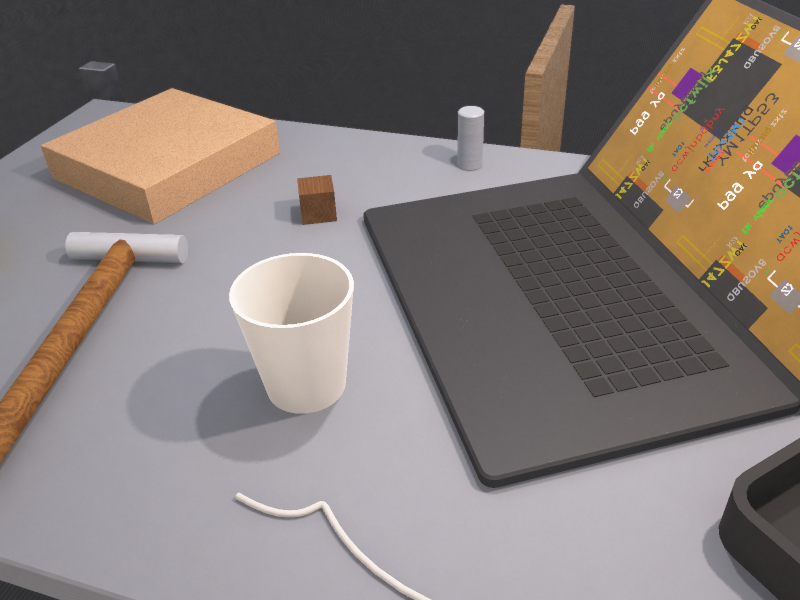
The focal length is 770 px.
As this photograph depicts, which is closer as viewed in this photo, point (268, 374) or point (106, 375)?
point (268, 374)

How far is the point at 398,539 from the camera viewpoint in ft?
1.58

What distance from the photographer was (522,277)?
2.210 feet

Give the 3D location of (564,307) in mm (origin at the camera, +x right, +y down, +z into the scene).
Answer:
(137, 6, 638)

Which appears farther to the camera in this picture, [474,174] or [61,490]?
[474,174]

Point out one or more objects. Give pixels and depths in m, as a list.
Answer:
- cube (317, 199): 0.763 m
- cylinder (470, 137): 0.830 m

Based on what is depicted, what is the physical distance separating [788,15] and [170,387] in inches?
23.64

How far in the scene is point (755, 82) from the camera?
661 millimetres

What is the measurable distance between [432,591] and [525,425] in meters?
0.14

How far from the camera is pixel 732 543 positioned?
460 mm

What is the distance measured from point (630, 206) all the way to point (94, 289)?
0.50m

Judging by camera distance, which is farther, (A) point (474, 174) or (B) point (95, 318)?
(A) point (474, 174)

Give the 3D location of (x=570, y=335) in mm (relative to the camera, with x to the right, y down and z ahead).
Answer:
(136, 28, 609)

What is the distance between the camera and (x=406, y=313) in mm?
649

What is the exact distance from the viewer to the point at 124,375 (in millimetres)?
610

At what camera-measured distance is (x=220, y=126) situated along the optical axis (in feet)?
2.86

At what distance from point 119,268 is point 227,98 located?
9.535 feet

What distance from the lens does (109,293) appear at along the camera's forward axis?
675 mm
